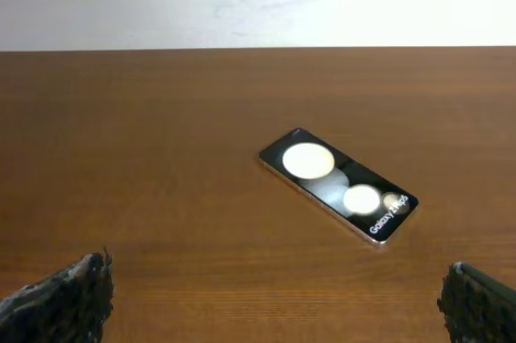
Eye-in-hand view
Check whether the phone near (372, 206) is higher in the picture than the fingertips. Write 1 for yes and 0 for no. 1.
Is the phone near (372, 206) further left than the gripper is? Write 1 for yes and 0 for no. 0
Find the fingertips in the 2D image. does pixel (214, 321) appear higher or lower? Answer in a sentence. Pixel (214, 321) is lower in the 2D image.
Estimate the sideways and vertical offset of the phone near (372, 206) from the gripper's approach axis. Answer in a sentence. Aligning the claw with the phone near (372, 206) in the gripper's own frame takes 8.6 centimetres to the right and 12.6 centimetres down.
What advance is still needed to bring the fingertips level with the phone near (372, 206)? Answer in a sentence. Ignoring sideways offset, the phone near (372, 206) is ahead of the fingertips along the tool axis by 21.8 centimetres.
